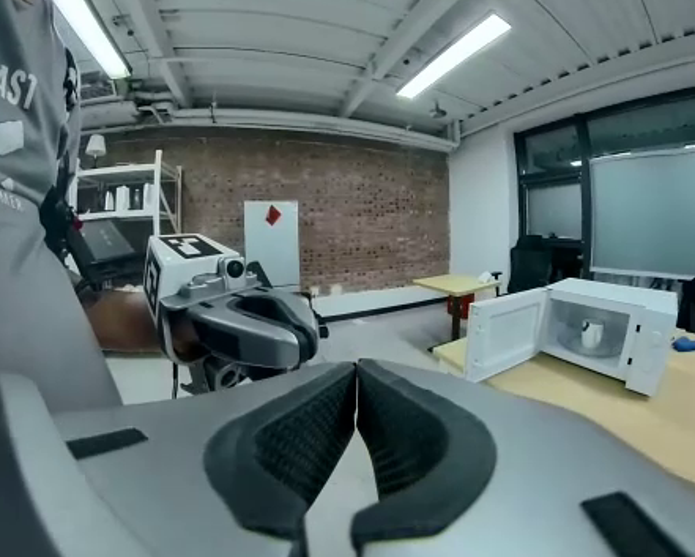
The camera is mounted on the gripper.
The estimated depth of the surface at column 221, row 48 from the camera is 1.42 m.
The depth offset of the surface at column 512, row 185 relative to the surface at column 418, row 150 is -0.65 m.
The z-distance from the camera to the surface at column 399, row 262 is 3.59 m.
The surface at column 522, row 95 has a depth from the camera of 1.99 m.
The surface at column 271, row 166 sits 2.71 m from the camera.
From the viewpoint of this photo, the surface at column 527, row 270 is 2.44 m away.
